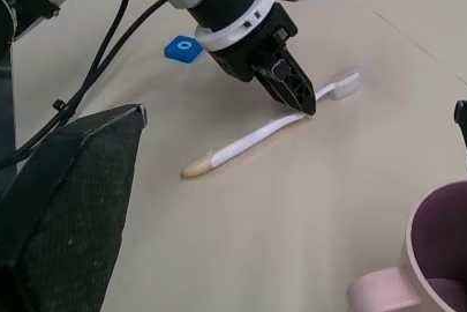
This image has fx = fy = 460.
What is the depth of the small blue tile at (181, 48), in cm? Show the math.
Real span ≈ 3.5 cm
Opposite edges: (169, 45), (200, 53)
Span in the image = √((200 - 169)² + (53 - 45)²) = 32 px
Depth = focal length · real span / span in the image = 460 · 3.5 / 32 = 50.3 cm
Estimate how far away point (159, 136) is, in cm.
38.2
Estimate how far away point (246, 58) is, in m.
0.336
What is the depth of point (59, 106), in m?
0.400
